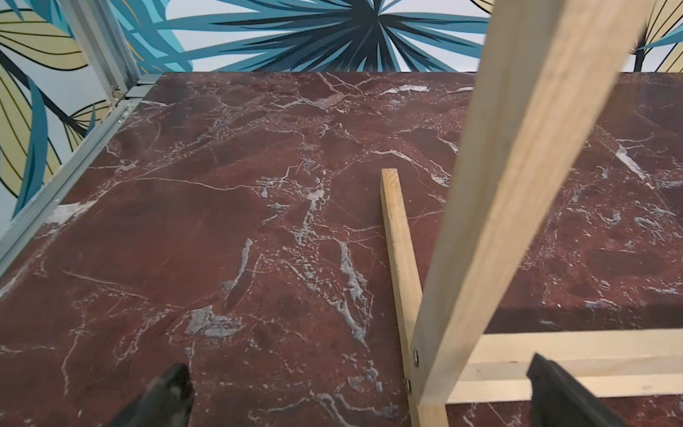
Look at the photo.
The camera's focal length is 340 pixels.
(1) Which one's further back, the spot at x=160, y=317 or the spot at x=381, y=24?
Solution: The spot at x=381, y=24.
(2) What's the distance to the spot at x=287, y=252 from the camera position? Use inches.
Solution: 9.3 inches.
(3) Which object, the spot at x=95, y=323 or the spot at x=470, y=63, has more distance to the camera?
Solution: The spot at x=470, y=63.
